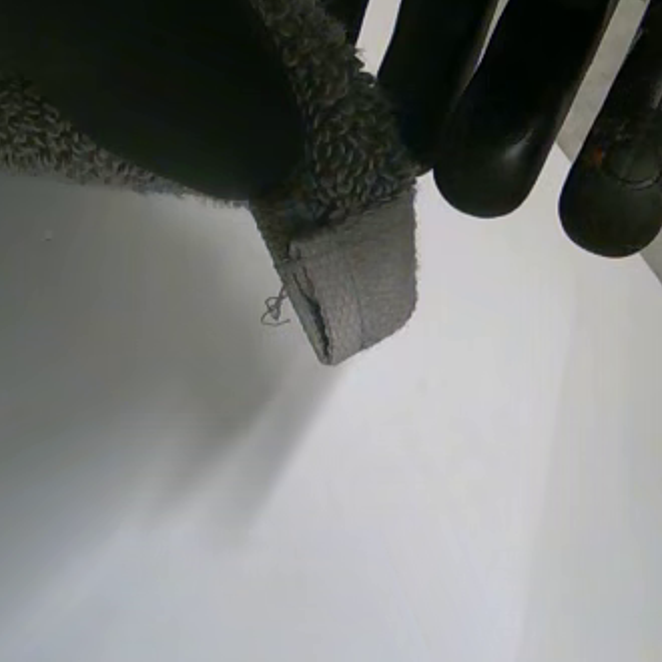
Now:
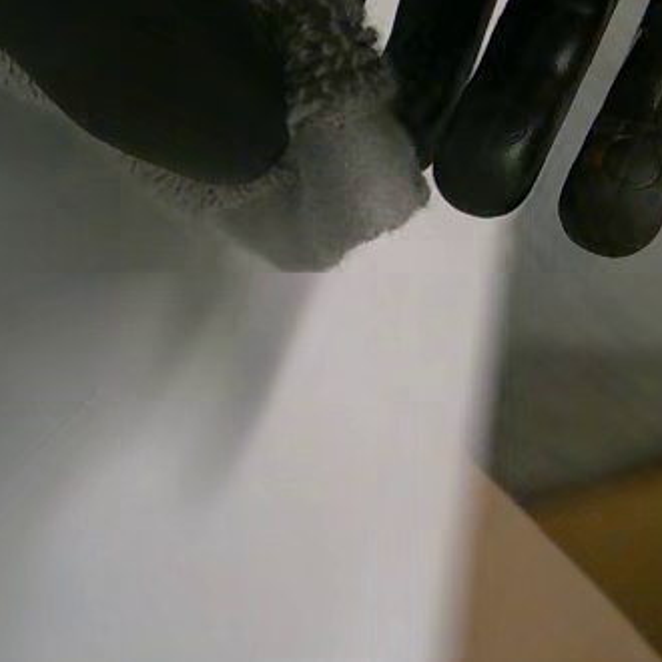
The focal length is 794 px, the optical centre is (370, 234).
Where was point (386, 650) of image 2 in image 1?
out of view
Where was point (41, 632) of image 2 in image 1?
out of view
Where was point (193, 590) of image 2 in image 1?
out of view
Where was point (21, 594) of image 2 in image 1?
out of view
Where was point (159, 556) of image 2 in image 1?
out of view
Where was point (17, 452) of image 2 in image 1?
out of view
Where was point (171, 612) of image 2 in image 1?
out of view
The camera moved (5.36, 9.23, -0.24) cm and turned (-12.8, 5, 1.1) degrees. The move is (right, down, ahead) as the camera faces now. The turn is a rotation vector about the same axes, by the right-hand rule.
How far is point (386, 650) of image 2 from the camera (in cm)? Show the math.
Same point in image 1: out of view, so can't triangulate
Depth by eye ≈ 22.5 cm
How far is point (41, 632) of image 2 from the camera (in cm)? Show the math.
Same point in image 1: out of view, so can't triangulate
Depth by eye ≈ 14.7 cm
